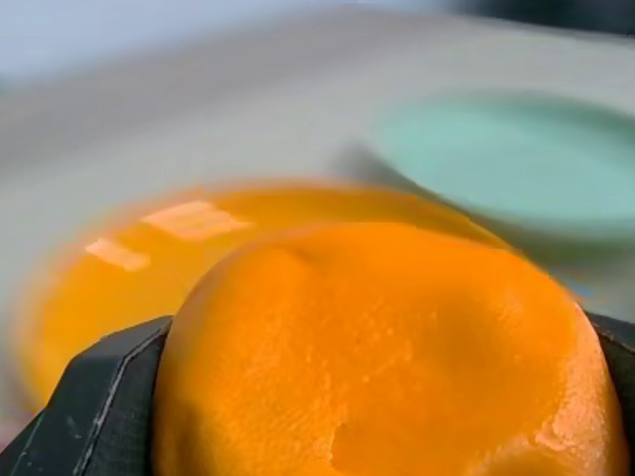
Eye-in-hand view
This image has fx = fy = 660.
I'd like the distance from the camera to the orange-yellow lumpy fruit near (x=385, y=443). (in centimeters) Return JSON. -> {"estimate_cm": 6.7}
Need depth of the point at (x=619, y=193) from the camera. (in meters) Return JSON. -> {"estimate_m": 0.369}
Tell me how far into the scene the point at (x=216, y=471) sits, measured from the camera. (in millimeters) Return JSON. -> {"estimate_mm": 64}
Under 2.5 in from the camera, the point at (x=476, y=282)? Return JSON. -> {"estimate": false}
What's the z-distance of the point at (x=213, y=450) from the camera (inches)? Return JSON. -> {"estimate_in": 2.6}
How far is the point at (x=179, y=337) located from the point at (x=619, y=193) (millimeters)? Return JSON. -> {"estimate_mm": 347}
